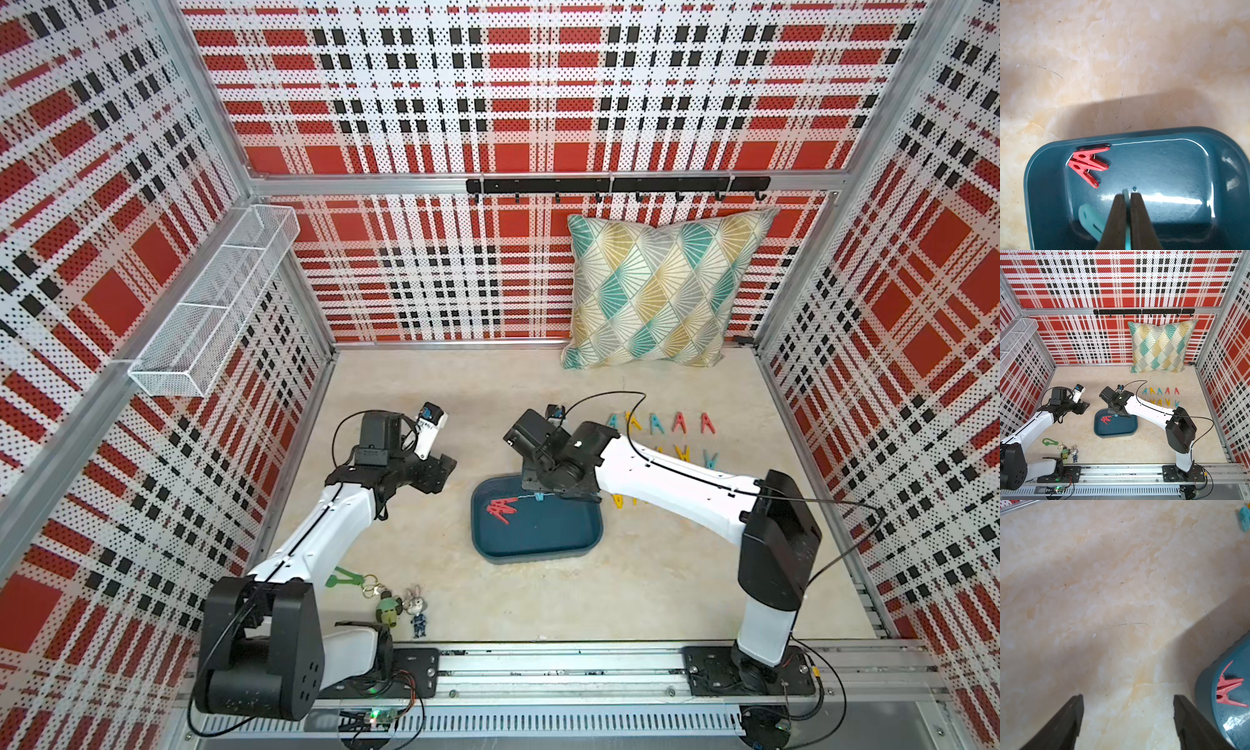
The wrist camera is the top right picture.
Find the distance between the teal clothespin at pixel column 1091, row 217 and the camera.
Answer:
233 millimeters
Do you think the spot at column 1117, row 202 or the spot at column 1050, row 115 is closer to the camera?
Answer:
the spot at column 1117, row 202
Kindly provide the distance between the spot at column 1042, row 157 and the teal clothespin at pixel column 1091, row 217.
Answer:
120 millimeters
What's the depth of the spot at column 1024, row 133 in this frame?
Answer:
253 millimeters
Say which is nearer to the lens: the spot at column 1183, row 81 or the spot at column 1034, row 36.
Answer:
the spot at column 1183, row 81
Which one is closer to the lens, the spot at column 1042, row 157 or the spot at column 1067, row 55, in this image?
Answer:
the spot at column 1042, row 157
